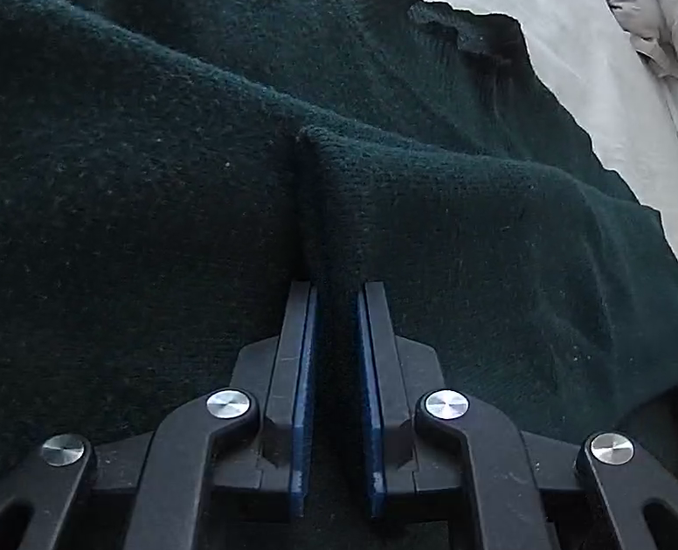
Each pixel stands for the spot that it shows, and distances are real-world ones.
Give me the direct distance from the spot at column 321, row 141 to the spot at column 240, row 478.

The estimated distance from the spot at column 240, row 478 to the spot at column 321, row 141 is 3.6 in.

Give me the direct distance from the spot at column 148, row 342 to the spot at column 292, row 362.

The estimated distance from the spot at column 292, row 362 to the spot at column 148, row 342 is 1.3 in.

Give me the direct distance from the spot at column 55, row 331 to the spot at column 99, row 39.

The estimated distance from the spot at column 99, row 39 to the spot at column 55, row 331 is 2.4 in.

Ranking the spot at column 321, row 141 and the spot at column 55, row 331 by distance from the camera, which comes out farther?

From the camera's viewpoint, the farther of the spot at column 321, row 141 and the spot at column 55, row 331 is the spot at column 321, row 141.

